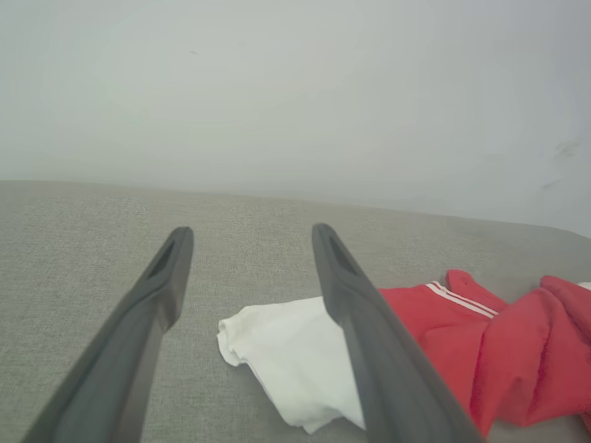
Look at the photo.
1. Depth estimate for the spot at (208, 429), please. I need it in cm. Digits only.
17.8
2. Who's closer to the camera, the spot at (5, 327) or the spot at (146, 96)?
spot at (5, 327)
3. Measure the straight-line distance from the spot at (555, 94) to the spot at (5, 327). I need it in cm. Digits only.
91.5
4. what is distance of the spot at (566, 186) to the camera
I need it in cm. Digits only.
78.5
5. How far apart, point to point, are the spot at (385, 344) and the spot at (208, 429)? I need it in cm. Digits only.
16.7
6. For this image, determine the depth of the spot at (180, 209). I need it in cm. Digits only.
36.4
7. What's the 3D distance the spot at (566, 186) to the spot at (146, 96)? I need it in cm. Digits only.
98.2
